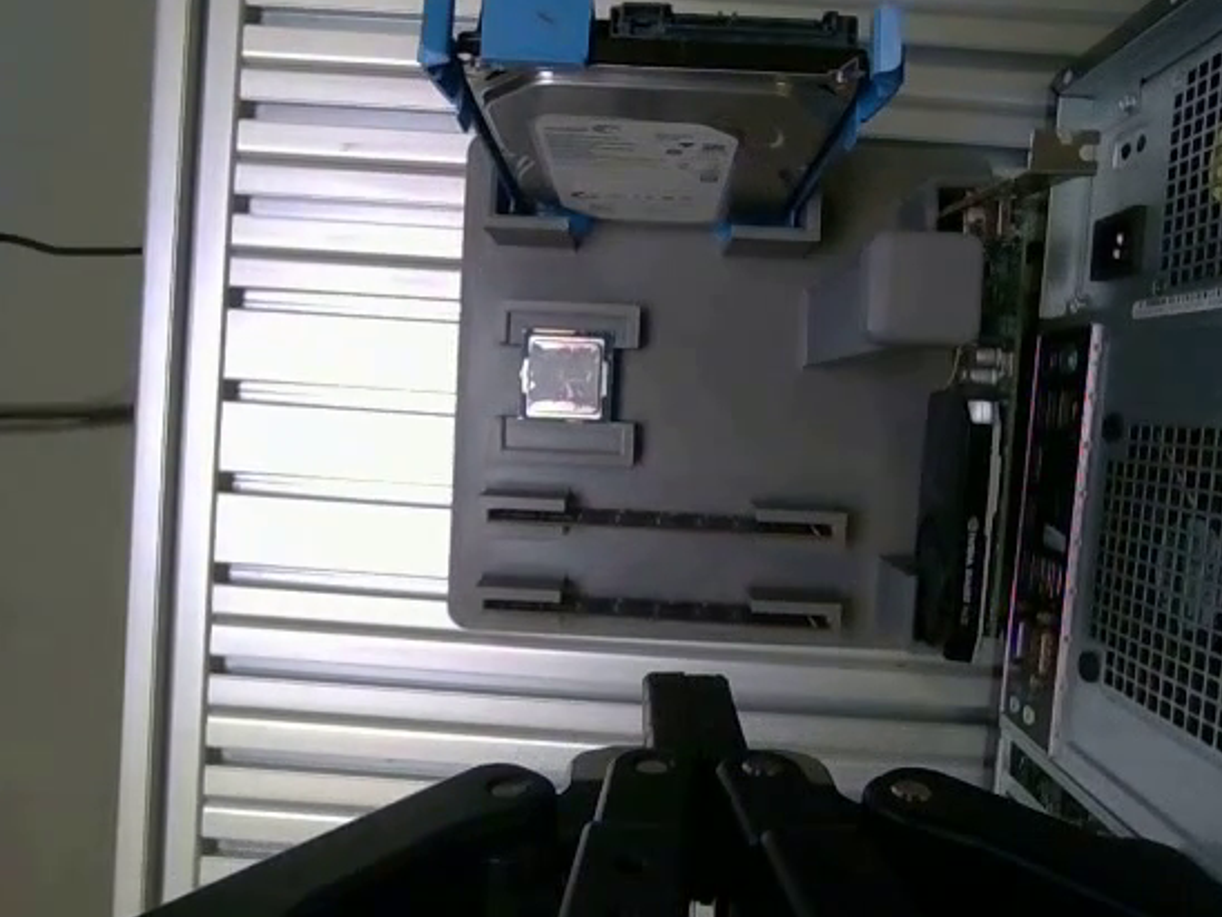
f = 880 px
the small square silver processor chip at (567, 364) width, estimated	3.4 centimeters.
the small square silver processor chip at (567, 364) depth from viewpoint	35.0 centimeters.
